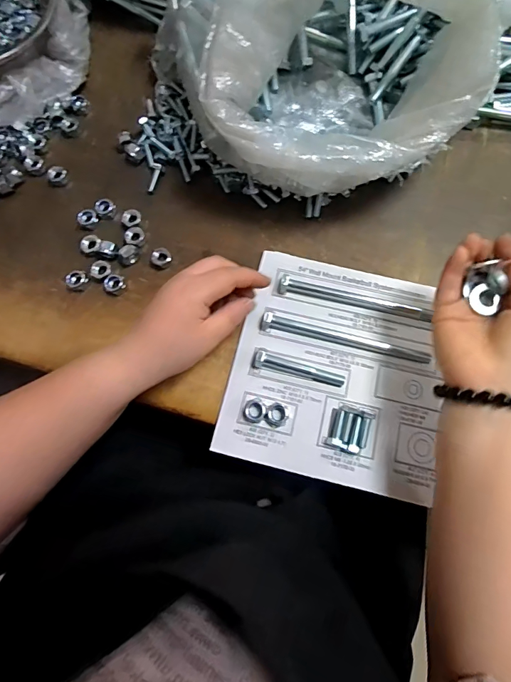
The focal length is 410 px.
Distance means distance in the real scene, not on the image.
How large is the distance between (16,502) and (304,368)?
8.99 inches

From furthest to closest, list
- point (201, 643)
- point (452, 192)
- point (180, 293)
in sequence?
point (452, 192) → point (180, 293) → point (201, 643)

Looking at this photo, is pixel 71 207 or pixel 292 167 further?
pixel 71 207

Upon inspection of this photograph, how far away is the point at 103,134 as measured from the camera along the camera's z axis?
43.7cm

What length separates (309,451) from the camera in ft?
1.175

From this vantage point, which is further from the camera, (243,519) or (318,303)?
(318,303)

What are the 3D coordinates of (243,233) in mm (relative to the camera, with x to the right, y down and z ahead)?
(-12, -110, 401)

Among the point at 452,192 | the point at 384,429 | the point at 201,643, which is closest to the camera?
the point at 201,643

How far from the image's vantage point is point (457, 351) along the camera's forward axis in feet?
0.910

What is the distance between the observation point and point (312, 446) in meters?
0.358

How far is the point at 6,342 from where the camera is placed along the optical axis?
0.397m

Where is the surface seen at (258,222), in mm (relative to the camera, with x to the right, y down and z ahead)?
(4, -122, 404)

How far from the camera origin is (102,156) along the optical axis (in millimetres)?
433

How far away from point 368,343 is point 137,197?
27.7 centimetres

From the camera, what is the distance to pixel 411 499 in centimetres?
34.3

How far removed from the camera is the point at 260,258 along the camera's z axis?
39.5 cm

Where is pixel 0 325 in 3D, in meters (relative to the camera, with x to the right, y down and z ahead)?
(-0.240, -0.017, 0.400)

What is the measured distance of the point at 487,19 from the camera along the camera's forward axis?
0.261 metres

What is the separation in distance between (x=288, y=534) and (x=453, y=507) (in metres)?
0.126

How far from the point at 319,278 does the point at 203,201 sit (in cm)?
14.5

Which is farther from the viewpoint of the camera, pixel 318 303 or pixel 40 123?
pixel 40 123

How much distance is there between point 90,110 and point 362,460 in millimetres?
463

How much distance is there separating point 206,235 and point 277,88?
6.04 inches
